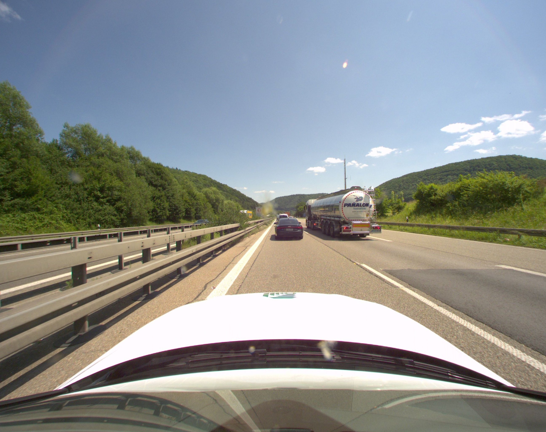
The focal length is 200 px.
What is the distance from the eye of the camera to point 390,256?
7553mm

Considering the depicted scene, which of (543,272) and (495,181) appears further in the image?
(495,181)

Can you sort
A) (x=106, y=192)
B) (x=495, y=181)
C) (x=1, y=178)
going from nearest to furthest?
(x=495, y=181)
(x=1, y=178)
(x=106, y=192)

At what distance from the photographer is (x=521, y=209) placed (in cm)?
1397

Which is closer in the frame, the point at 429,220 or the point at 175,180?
the point at 429,220

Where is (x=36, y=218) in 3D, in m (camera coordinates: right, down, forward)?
(-24.50, 0.33, 20.86)

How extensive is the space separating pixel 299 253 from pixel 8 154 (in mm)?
30058

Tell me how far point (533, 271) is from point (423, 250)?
3.37 m

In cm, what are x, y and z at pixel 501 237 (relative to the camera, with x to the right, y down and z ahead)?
(1189, 117, 1080)

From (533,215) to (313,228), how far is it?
15082 millimetres

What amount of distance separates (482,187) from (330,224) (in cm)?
1345

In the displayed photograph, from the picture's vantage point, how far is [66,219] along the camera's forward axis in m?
23.9

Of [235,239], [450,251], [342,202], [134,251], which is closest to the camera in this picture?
[134,251]

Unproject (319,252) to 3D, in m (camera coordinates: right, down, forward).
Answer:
(1.77, 1.56, 8.60)

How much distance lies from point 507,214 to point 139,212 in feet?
140

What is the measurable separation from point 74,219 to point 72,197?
105 inches

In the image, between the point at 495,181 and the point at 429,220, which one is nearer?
the point at 495,181

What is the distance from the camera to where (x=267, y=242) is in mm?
12297

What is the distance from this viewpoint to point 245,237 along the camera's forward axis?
14.1 m

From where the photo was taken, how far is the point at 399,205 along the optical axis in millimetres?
31940

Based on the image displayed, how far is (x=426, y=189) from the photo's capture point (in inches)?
952

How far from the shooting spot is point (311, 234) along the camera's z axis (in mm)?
17057

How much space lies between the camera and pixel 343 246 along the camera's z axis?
10.1m
